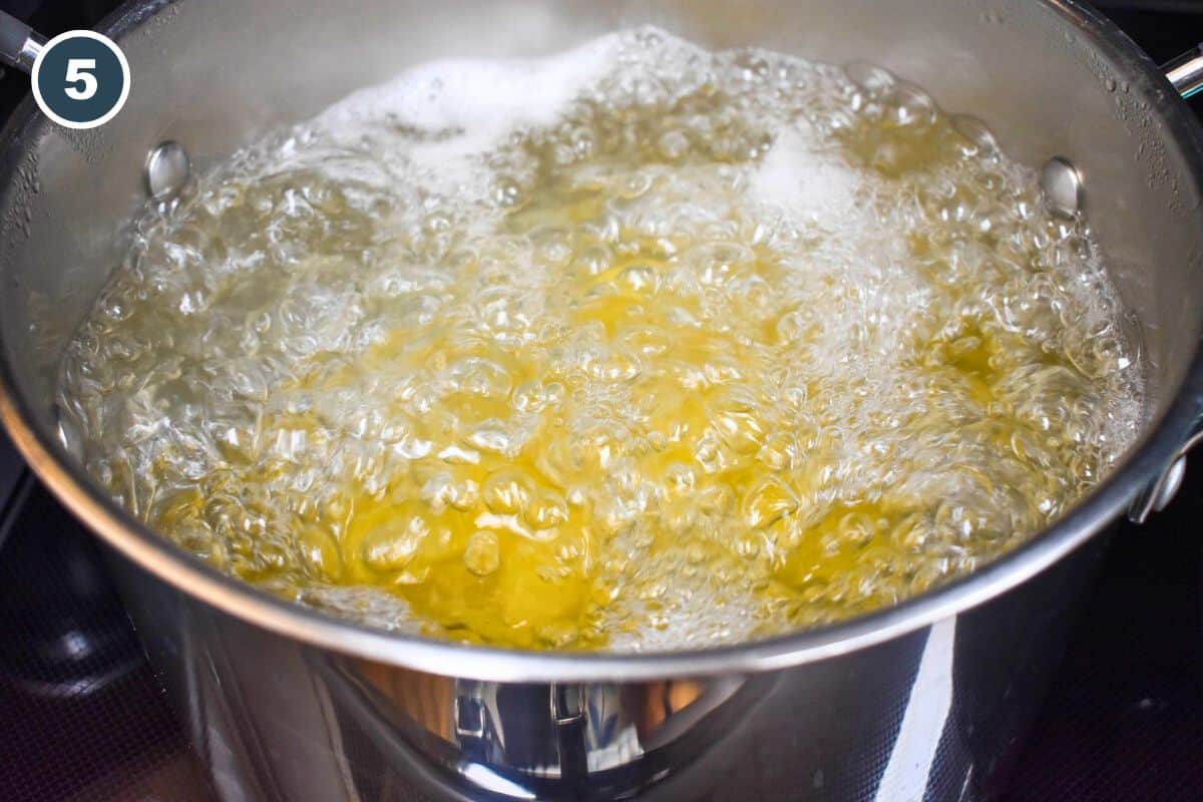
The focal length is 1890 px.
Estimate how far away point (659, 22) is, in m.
0.476
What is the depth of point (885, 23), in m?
0.454
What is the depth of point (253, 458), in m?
0.402
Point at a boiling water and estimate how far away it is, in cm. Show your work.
Position in the image: (609, 354)
Edges: (67, 368), (1129, 339)
Apparent span = √((1129 - 67)² + (368 - 339)²) = 1062 px
True span ≈ 23.5 cm
Depth = focal length · true span / apparent span = 1890 · 23.5 / 1062 = 41.8 cm
